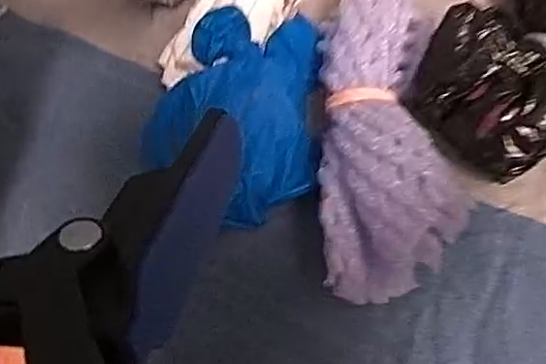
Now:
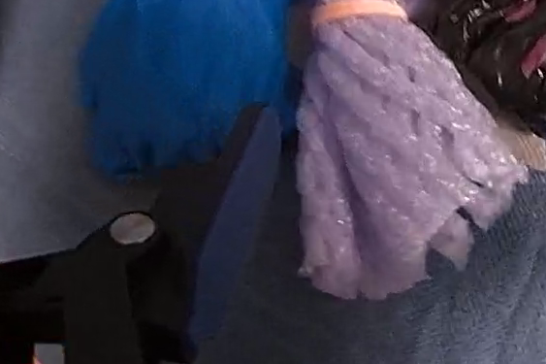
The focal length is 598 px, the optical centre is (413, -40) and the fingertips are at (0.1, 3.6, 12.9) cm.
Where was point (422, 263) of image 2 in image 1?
[411, 273]
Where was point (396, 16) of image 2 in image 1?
[386, 100]
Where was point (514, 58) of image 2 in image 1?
[471, 126]
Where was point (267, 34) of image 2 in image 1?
[293, 116]
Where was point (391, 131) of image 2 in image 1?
[383, 179]
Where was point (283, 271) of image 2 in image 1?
[310, 290]
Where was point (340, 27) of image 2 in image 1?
[347, 109]
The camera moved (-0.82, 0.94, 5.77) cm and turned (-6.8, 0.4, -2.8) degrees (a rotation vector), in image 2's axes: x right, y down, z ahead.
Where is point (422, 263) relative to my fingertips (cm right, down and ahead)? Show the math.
Same point in image 1: (411, 273)
Lens distortion: too large to triangulate
Depth ≈ 11.5 cm
Right of the camera ≈ 0.2 cm
Down from the camera ≈ 6.4 cm
From the fingertips = (right, down, depth) − fingertips = (0.2, 6.4, 11.5) − (0.1, 3.6, 12.9) = (0.1, 2.8, -1.4) cm
Between the fingers? no
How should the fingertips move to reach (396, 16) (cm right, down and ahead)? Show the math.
Same point in image 1: (386, 100)
Lens distortion: small
With the camera's turn undone = (386, 100) rotated by (6.8, -0.4, 2.8) degrees = (377, 25)
Shift in x = 377 − 396 = -19 px
Pixels from centre = 377 − 413 = -36 px
Depth = (focal length × move right − pixels from centre × move ahead) ÷ shift = (598 × (-0.82) − (-36) × 5.77) ÷ (-19) = (-490.36 − (-207.72)) ÷ (-19) = -282.64 ÷ (-19) = 14.9 cm
Right of the camera = (x − centre x) × depth ÷ focal length = (396 − 413) × 14.9 ÷ 598 = -0.4 cm
Down from the camera = (y − centre y) × depth ÷ focal length = (16 − (-40)) × 14.9 ÷ 598 = 1.4 cm
From the fingertips = (right, down, depth) − fingertips = (-0.4, 1.4, 14.9) − (0.1, 3.6, 12.9) = (-0.5, -2.2, 2.0) cm
Between the fingers? no
